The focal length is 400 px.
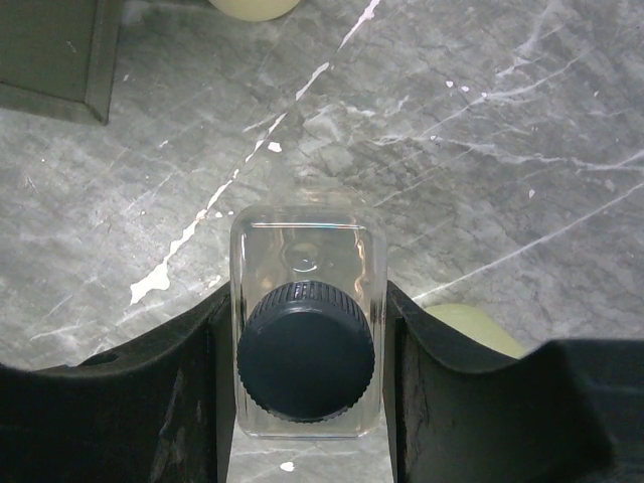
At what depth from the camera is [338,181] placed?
268 millimetres

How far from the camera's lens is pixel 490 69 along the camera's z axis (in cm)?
25.6

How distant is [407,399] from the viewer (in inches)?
4.28

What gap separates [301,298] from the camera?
98mm

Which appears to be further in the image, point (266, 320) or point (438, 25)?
point (438, 25)

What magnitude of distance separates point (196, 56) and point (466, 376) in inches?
10.18

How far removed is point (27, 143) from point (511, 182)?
32.8 cm

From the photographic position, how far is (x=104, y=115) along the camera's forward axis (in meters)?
0.257

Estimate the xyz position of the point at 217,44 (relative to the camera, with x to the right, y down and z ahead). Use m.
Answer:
(-0.072, -0.124, 0.252)

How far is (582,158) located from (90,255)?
1.138 feet

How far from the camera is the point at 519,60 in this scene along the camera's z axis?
0.255 meters

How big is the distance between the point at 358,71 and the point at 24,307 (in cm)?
28.9

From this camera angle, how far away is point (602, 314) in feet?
0.942

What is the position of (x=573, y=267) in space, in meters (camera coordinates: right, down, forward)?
(0.174, 0.020, 0.280)

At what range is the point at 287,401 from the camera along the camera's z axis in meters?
0.099

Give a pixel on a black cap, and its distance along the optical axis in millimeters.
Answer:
(307, 342), 97 millimeters

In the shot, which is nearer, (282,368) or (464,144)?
(282,368)

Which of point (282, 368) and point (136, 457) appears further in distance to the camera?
point (282, 368)
